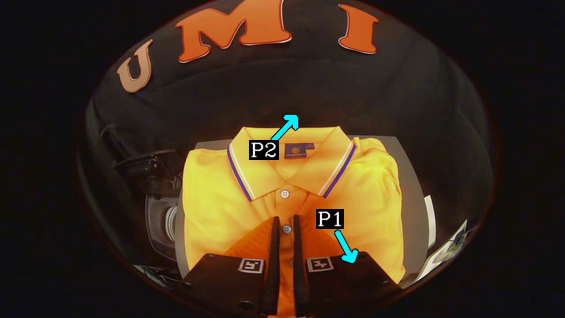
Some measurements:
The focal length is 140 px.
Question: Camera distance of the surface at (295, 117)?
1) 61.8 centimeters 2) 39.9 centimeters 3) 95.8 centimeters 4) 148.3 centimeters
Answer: 1

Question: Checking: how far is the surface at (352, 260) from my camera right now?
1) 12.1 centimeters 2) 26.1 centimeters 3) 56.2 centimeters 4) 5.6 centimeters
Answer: 4

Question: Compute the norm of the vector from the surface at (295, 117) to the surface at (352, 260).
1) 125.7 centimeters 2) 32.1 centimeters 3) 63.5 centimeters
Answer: 3

